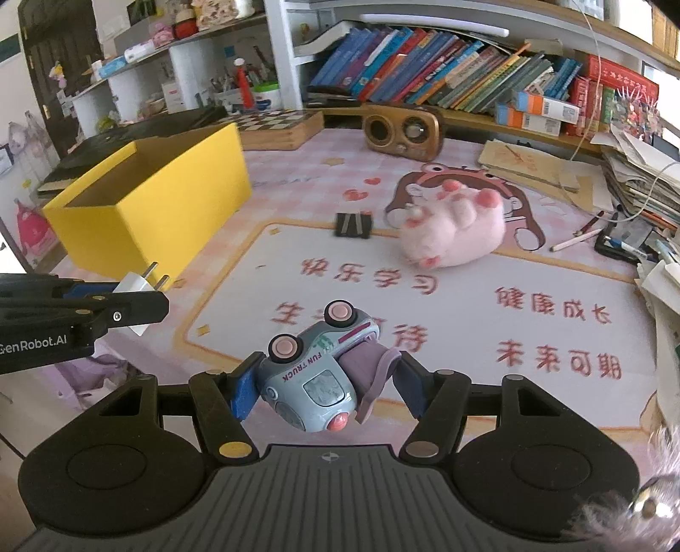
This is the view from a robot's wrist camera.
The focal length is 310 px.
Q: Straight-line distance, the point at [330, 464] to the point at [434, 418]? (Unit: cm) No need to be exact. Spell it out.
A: Three centimetres.
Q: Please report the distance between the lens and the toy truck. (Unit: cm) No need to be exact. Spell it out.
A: Eleven centimetres.
